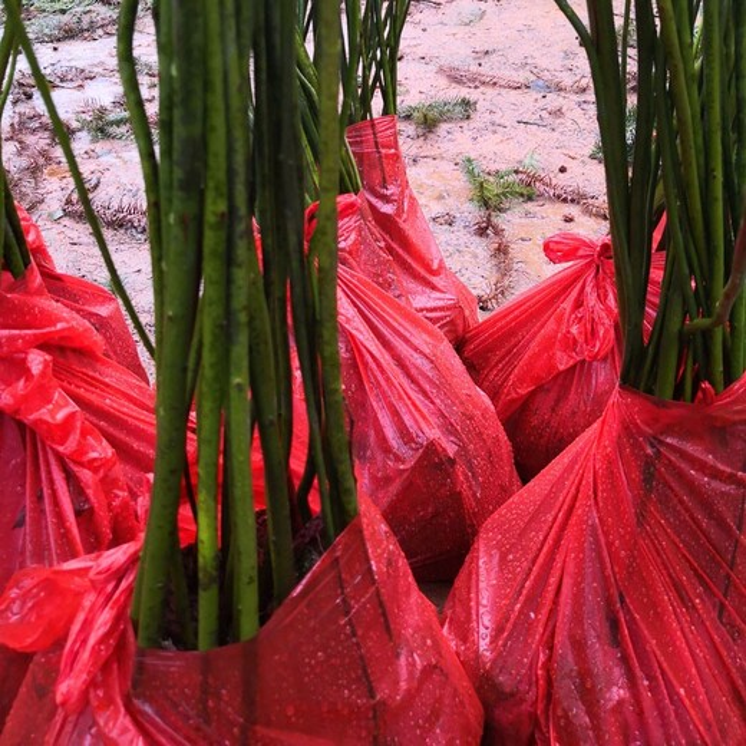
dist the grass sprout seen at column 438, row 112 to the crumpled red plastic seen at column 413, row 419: 1.31 m
